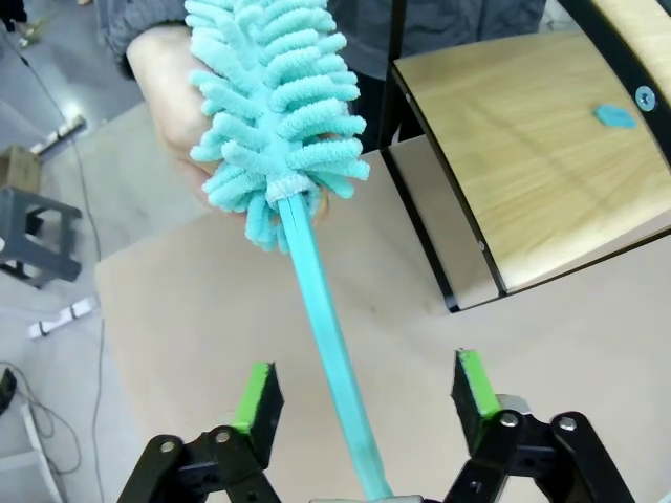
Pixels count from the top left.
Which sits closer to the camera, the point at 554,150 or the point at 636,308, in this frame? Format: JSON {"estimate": "point at 554,150"}
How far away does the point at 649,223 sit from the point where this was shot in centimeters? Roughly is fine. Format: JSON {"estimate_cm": 40}
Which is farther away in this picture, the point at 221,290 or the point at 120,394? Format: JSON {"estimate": "point at 120,394"}
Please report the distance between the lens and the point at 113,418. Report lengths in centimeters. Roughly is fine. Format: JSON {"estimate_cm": 123}
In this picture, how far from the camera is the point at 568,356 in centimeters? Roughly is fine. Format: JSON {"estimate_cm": 37}
